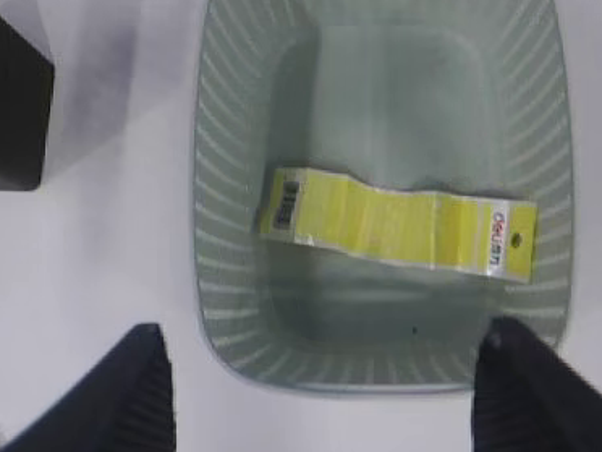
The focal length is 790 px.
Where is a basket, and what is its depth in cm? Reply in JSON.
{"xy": [384, 52], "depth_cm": 42.8}
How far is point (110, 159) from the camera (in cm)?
42.7
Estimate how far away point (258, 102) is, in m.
0.419
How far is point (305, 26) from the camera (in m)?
0.429
